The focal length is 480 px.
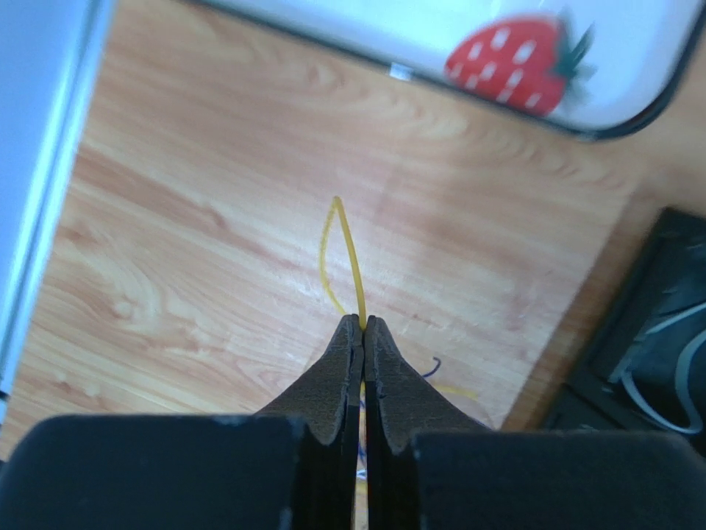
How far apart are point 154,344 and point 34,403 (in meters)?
0.12

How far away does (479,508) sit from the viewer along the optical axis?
2.9cm

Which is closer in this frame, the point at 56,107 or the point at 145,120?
the point at 145,120

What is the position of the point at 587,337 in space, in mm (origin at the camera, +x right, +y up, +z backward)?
(156, -48, -311)

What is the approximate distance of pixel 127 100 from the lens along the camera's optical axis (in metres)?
0.32

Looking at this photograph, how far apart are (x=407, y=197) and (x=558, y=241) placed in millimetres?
101

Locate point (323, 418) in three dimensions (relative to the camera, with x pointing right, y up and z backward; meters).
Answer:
(-0.004, -0.024, -0.074)

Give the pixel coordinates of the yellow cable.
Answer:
(352, 254)

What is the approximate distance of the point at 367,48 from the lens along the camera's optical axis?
29.4cm

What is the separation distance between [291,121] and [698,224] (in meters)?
0.24

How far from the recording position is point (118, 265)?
34.6cm

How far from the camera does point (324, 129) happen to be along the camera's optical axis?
310mm

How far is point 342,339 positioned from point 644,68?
0.875 ft

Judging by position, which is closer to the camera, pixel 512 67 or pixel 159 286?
pixel 512 67

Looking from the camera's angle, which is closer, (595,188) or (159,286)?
(595,188)

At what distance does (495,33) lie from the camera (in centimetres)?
28.3

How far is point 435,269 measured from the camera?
0.32m

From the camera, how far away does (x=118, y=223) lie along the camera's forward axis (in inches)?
13.42
